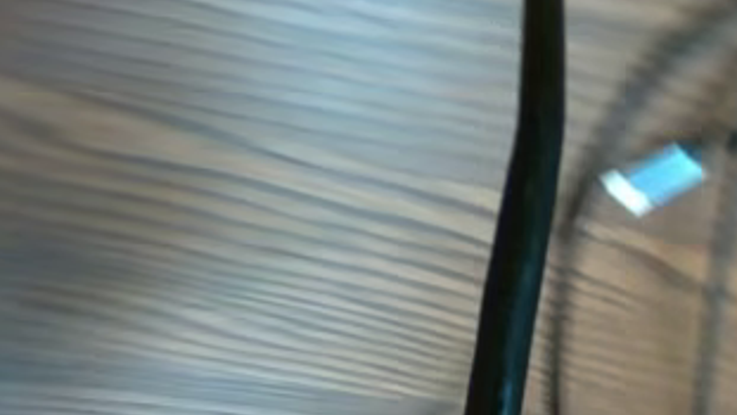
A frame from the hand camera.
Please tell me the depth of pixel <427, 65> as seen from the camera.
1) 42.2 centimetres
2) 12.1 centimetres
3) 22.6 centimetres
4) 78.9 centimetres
3)
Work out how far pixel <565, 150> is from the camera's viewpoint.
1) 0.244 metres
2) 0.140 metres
1)
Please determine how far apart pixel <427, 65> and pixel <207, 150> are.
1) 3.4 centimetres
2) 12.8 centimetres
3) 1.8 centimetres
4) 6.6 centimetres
4)
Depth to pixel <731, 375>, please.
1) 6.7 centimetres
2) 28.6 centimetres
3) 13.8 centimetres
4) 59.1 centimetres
2)
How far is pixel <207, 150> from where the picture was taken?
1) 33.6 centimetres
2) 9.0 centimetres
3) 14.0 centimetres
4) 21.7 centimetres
4)
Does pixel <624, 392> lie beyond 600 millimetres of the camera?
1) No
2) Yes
1)
